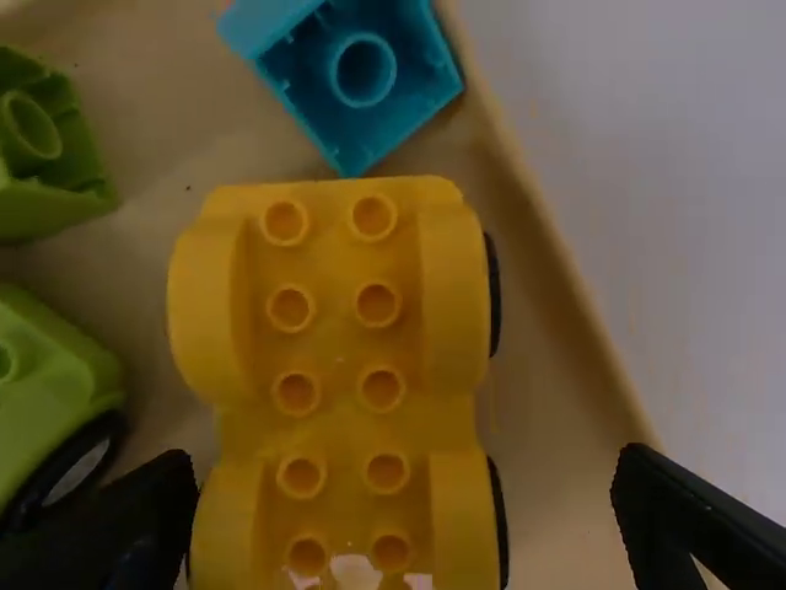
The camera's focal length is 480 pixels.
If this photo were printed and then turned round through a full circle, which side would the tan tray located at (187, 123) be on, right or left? Left
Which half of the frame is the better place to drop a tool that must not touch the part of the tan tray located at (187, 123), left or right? Right
